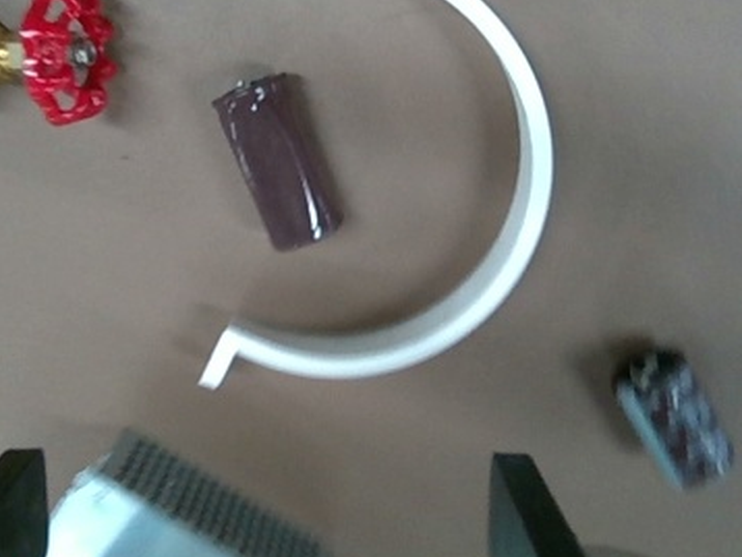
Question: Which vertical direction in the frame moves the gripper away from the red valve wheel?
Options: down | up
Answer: down

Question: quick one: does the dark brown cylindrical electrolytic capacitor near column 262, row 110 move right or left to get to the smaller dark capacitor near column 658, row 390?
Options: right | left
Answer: right

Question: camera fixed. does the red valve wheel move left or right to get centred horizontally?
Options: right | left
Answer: right

